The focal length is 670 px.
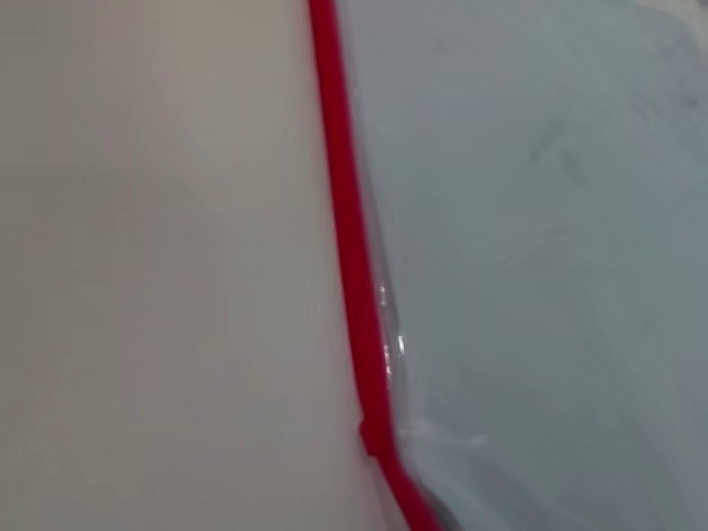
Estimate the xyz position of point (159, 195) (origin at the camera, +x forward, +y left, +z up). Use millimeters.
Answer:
(225, 67, 24)

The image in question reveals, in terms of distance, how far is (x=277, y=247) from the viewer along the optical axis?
230 millimetres

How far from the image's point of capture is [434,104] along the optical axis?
0.942 feet

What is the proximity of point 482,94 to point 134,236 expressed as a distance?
16.6 cm

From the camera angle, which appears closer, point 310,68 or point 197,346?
point 197,346

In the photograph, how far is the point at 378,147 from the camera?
266 mm

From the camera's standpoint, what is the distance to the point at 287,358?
0.695 ft

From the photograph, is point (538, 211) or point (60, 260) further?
point (538, 211)

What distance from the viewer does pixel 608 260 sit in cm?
27.7

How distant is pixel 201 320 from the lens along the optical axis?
0.209 meters

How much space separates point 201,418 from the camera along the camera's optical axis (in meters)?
0.195

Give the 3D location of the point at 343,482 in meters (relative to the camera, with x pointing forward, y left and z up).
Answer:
(0.200, 0.005, -0.064)

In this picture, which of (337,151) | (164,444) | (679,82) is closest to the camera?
(164,444)

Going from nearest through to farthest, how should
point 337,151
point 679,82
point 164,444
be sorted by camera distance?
point 164,444
point 337,151
point 679,82

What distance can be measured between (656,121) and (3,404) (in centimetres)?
30.4

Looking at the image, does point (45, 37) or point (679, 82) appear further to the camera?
point (679, 82)

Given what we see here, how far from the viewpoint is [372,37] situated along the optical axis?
0.295 meters

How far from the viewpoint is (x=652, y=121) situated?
1.085 ft

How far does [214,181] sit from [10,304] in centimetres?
7.6

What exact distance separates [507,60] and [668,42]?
115mm

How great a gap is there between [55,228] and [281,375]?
0.083 meters

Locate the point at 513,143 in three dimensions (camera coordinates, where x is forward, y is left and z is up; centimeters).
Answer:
(29.1, -6.6, 5.4)

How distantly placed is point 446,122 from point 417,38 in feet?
0.155
